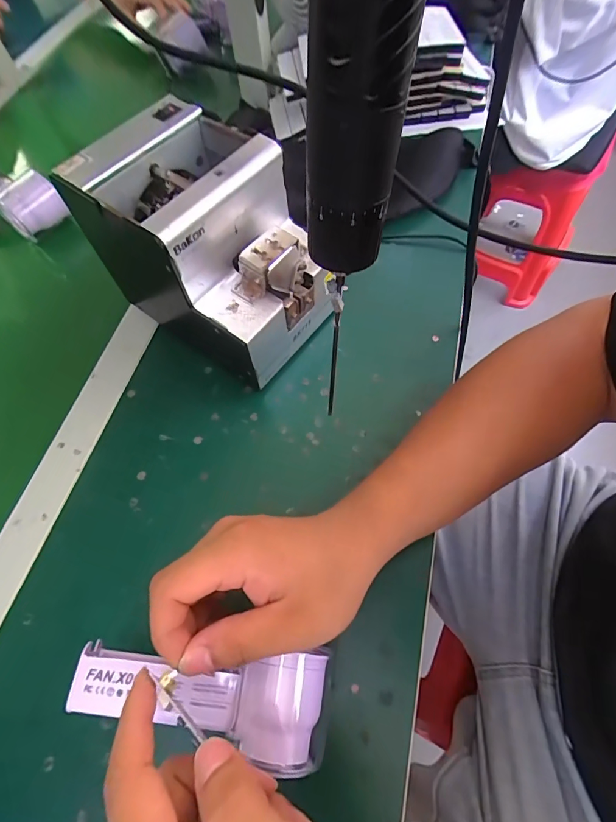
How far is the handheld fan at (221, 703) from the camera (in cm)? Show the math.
Edge pixels: (65, 707), (325, 713)
Actual span ≈ 15.8 cm
Apparent span = √((325 − 65)² + (713 − 707)²) = 260 px
Focal length ≈ 400 px
Distance from the camera = focal length × actual span ÷ apparent span = 400 × 15.8 ÷ 260 = 24.3 cm
